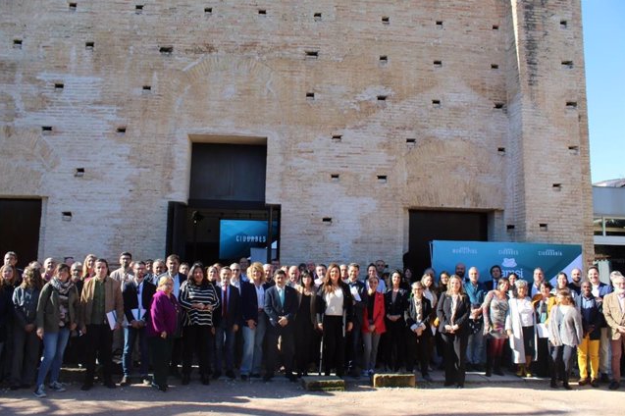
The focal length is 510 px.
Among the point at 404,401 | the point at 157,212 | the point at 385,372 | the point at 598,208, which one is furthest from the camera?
the point at 598,208

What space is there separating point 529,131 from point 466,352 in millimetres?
6367

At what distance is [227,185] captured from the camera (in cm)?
1260

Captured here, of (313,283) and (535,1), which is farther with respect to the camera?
(535,1)

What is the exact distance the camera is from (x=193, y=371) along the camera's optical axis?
8.08m

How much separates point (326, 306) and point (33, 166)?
26.2 feet

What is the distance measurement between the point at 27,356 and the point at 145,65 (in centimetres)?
754

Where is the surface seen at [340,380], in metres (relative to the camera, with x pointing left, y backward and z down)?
(-0.40, -7.23, 2.44)

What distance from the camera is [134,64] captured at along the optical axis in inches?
478

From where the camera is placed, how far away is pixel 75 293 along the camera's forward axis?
6945 mm

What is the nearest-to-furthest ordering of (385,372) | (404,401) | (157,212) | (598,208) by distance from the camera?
(404,401), (385,372), (157,212), (598,208)

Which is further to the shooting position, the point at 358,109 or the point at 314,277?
the point at 358,109

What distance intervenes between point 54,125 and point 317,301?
796 cm

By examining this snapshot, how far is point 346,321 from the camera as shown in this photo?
7.83m

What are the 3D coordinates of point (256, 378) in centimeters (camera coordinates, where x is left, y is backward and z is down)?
(85, -776, 259)

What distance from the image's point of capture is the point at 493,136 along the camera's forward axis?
12.7 metres

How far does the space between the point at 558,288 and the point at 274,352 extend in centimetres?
463

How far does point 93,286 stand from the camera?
23.0ft

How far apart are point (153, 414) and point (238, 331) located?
2.26 m

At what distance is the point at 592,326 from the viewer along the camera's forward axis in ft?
26.2

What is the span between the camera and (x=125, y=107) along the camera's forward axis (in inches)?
470

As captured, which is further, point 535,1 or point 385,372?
point 535,1

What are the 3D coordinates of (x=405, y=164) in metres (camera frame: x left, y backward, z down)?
(-2.26, -12.36, -1.06)
